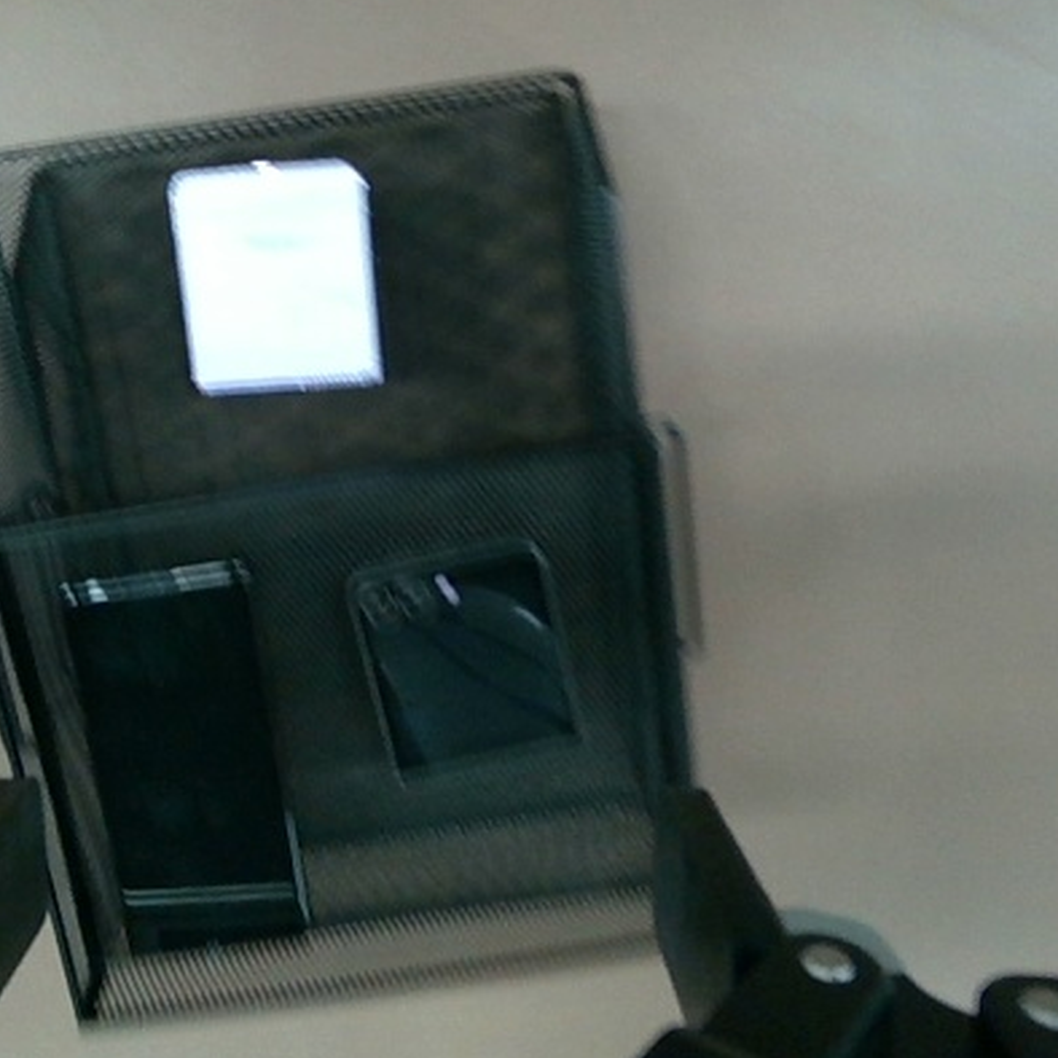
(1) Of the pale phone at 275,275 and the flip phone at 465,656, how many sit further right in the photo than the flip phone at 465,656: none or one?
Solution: none
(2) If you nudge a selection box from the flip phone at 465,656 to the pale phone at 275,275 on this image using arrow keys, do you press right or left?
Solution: left
